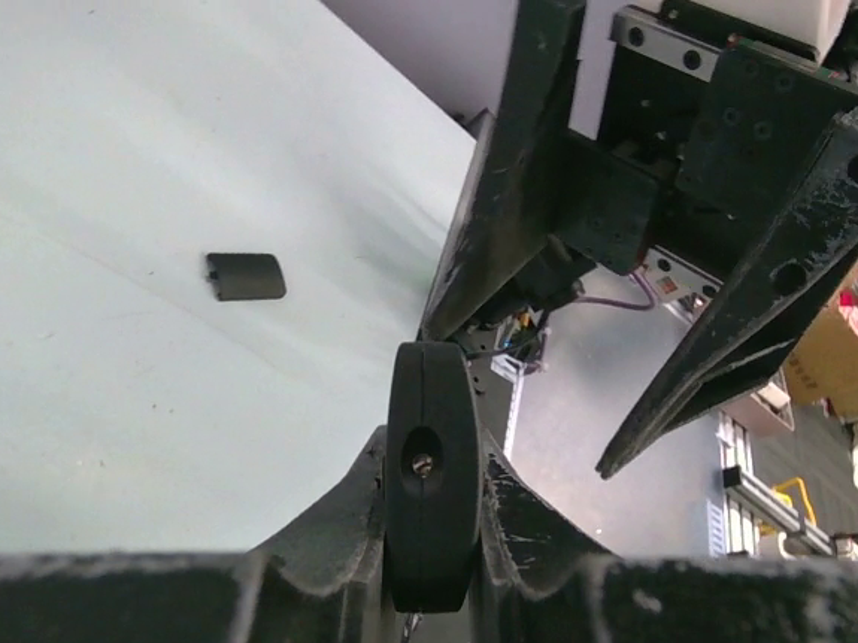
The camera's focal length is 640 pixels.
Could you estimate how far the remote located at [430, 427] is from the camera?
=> 9.5 centimeters.
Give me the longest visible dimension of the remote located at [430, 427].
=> 4.0 centimeters.
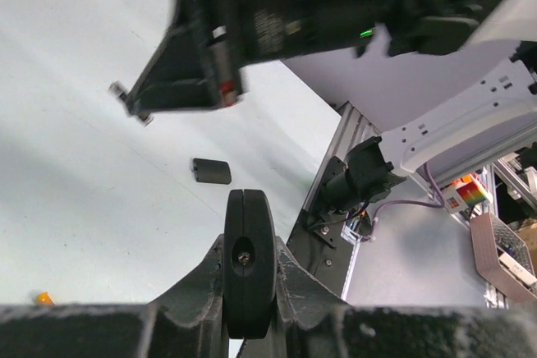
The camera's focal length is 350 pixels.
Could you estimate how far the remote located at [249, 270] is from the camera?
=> 8.7 centimeters.
